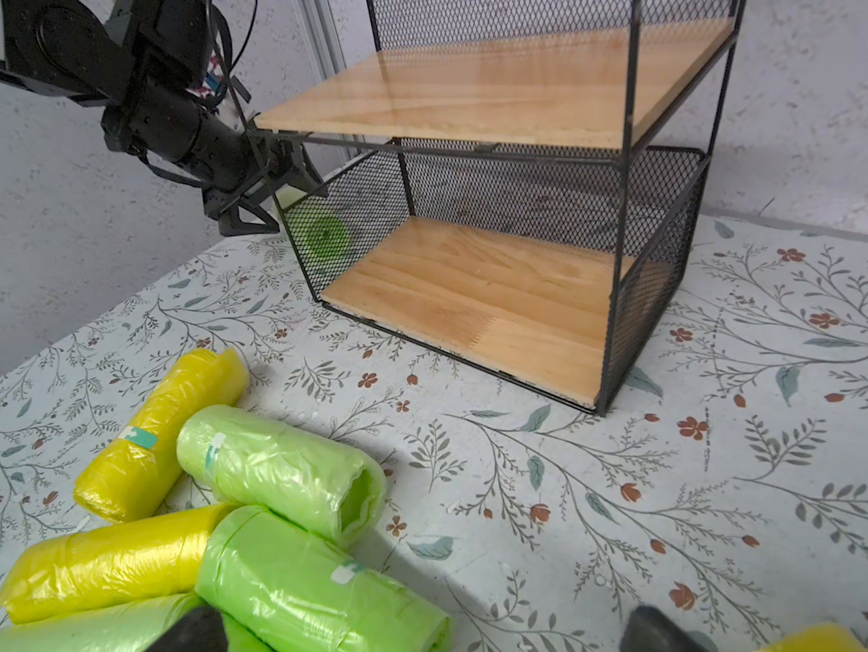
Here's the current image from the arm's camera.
If someone accidentally deleted half the image and the yellow trash-bag roll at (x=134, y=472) survived, which half went, right or left?
right
If this image were split down the middle into two tiles, which tile would hold the yellow trash-bag roll, right or left?
left
